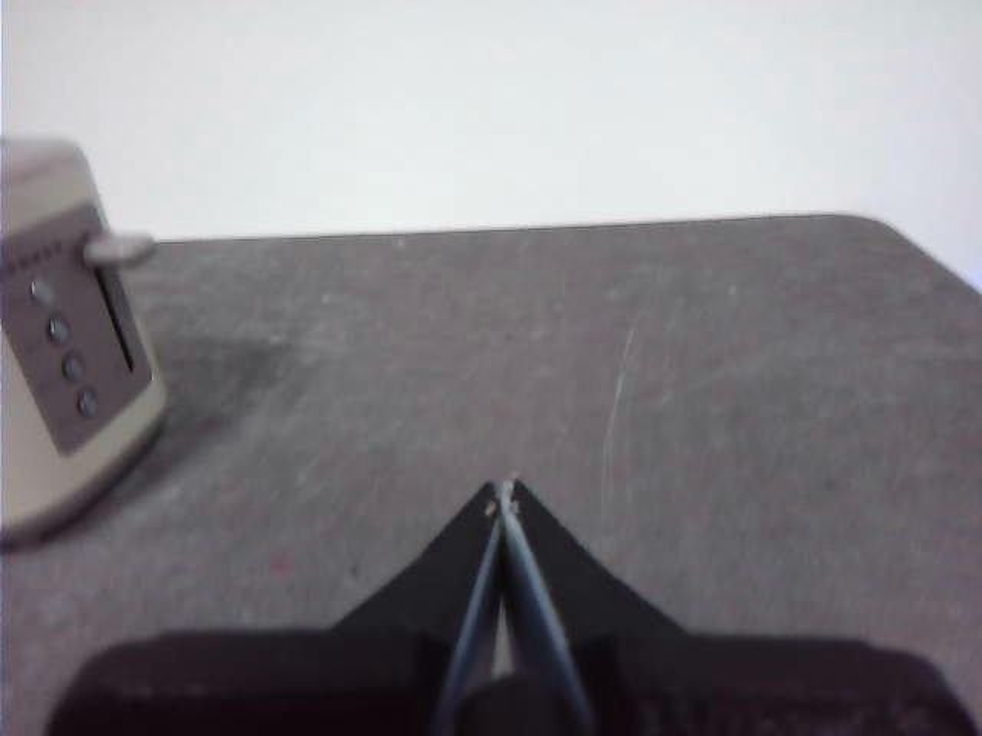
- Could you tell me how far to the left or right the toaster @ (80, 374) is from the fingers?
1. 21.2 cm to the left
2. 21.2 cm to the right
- 1.
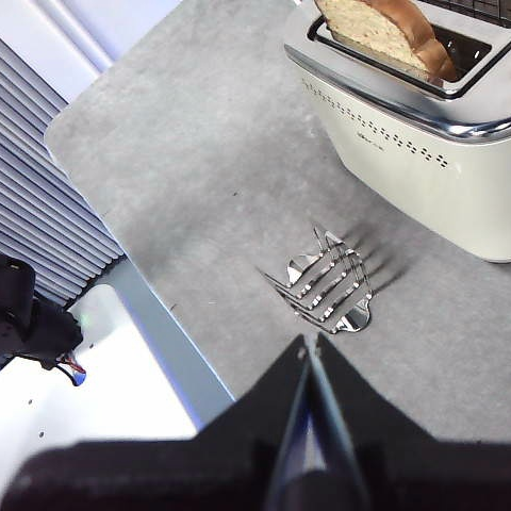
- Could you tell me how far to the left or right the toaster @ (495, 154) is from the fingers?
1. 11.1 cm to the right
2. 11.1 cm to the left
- 1.
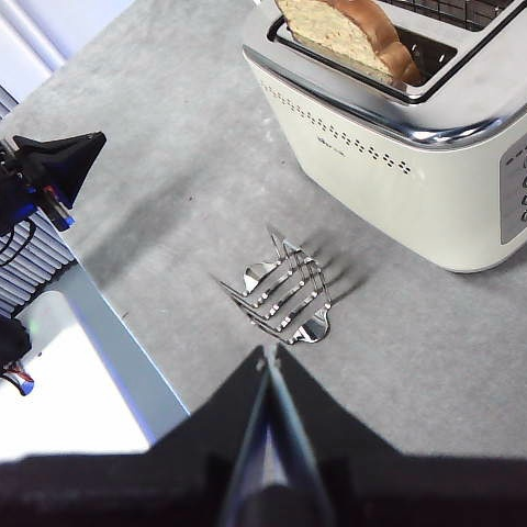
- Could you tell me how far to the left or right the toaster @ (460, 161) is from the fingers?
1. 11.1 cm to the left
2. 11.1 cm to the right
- 2.
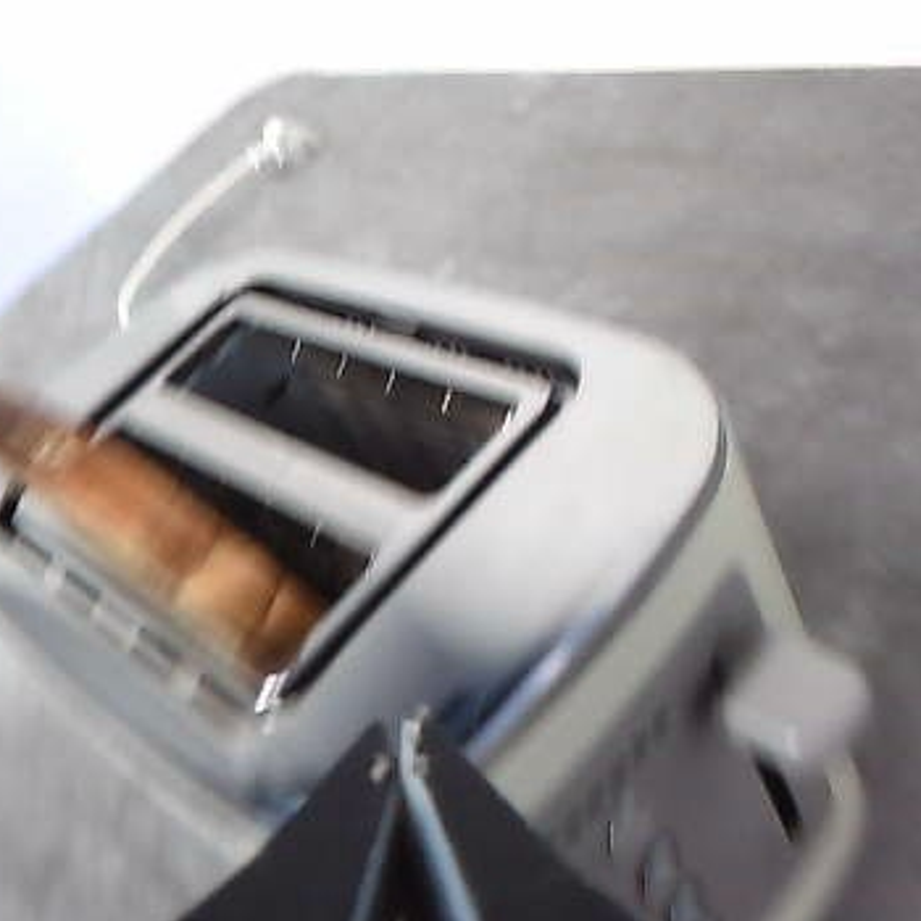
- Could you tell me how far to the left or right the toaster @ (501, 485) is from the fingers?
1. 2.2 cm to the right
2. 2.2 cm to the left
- 1.
